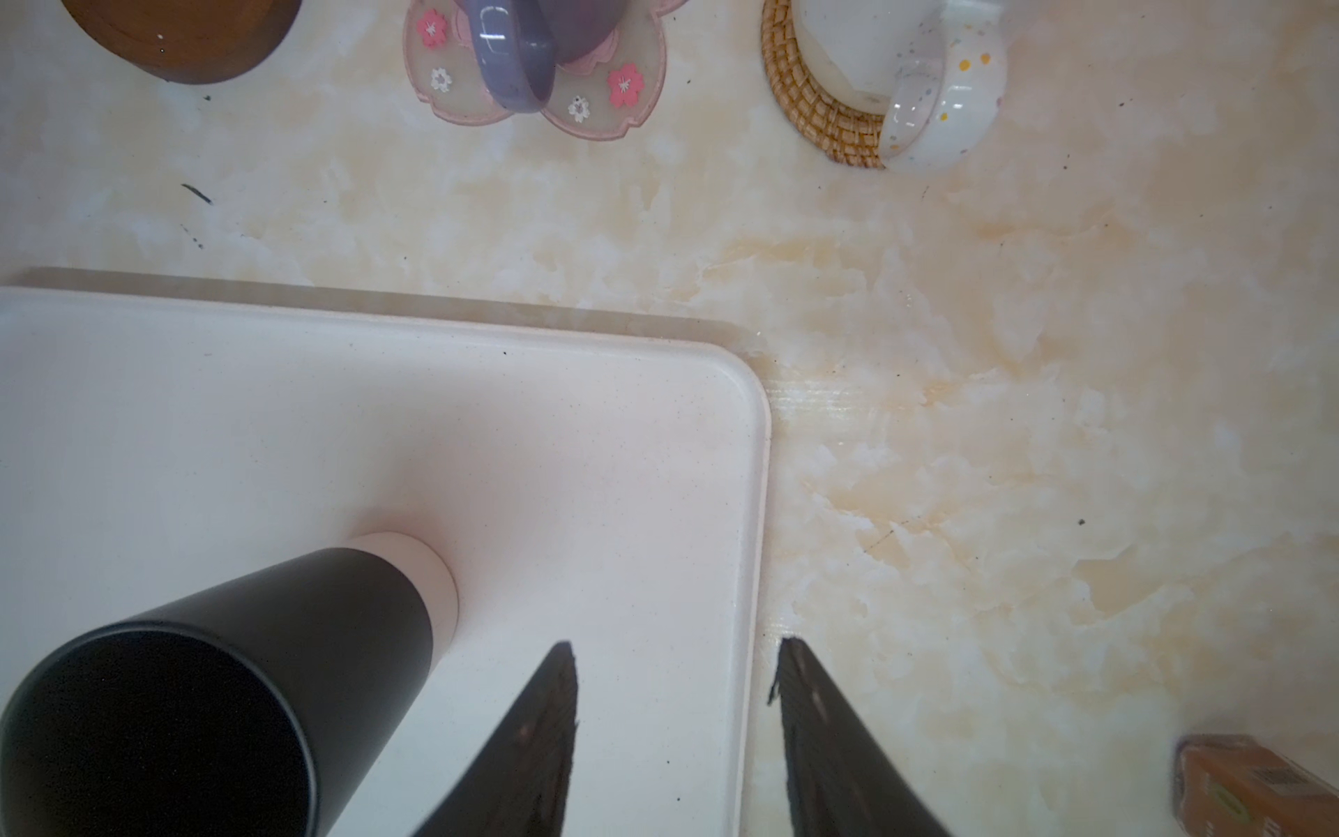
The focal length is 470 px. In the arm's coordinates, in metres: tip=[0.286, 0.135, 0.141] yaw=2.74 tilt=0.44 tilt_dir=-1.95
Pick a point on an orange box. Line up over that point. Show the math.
Orange box: at (1220, 806)
Spot straight below the gripper: (677, 513)
Gap right in the image ≈ 0.240 m
Gap up in the image ≈ -0.118 m
Image right, in the arm's axes = (cos(yaw), sin(yaw)) = (cos(2.74), sin(2.74)) = (-0.920, 0.391)
Image up, in the arm's axes = (-sin(yaw), cos(yaw)) = (-0.391, -0.920)
Move = gap right · image right + gap up · image up = 0.240 · (-0.920, 0.391) + (-0.118) · (-0.391, -0.920) = (-0.175, 0.202) m
Target = tip + move = (0.286, 0.135) + (-0.175, 0.202) = (0.111, 0.337) m
Distance to move = √((-0.175)² + 0.202²) = 0.267 m
Already lined up (within 0.02 m)? 0.267 ≥ 0.02, so no
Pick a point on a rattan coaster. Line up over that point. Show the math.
Rattan coaster: at (834, 126)
Spot straight below the gripper: (677, 513)
Gap right in the image ≈ 0.069 m
Gap up in the image ≈ 0.164 m
Image right, in the arm's axes = (cos(yaw), sin(yaw)) = (cos(2.74), sin(2.74)) = (-0.920, 0.391)
Image up, in the arm's axes = (-sin(yaw), cos(yaw)) = (-0.391, -0.920)
Move = gap right · image right + gap up · image up = 0.069 · (-0.920, 0.391) + 0.164 · (-0.391, -0.920) = (-0.128, -0.124) m
Target = tip + move = (0.286, 0.135) + (-0.128, -0.124) = (0.158, 0.011) m
Distance to move = √((-0.128)² + (-0.124)²) = 0.178 m
Already lined up (within 0.02 m)? 0.178 ≥ 0.02, so no
